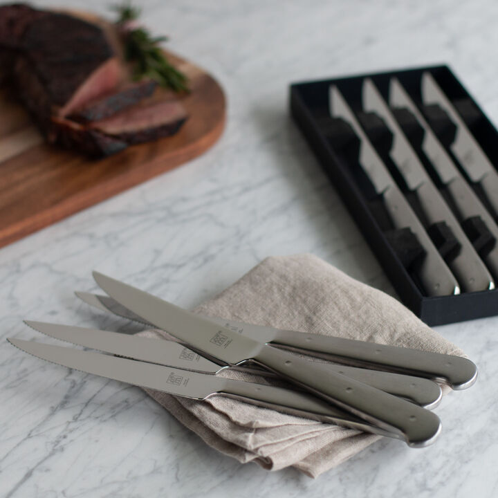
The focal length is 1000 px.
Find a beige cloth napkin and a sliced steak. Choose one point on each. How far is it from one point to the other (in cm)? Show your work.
Beige cloth napkin: pixel (306, 312), depth ≈ 56.1 cm
Sliced steak: pixel (120, 128), depth ≈ 69.4 cm
Difference across the image ≈ 17.0 cm
Depth difference = 69.4 − 56.1 = 13.3 cm
Distance = √(difference across the image² + depth difference²) = √(17.0² + 13.3²) = 21.6 cm
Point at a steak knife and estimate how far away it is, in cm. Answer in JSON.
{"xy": [201, 365], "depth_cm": 52.1}
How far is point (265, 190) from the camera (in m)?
0.694
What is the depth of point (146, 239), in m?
0.646
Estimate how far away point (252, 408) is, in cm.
50.8
